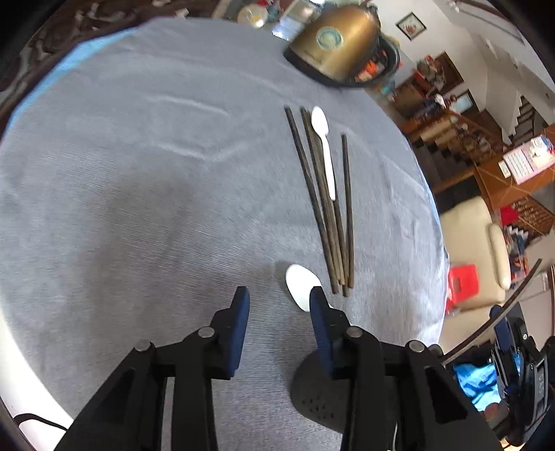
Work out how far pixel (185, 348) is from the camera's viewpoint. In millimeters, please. 67mm
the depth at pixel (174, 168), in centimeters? 15.4cm
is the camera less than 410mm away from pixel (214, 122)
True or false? true
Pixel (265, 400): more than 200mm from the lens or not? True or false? false
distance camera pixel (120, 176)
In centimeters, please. 12.8cm
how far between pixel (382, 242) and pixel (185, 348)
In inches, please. 10.8in
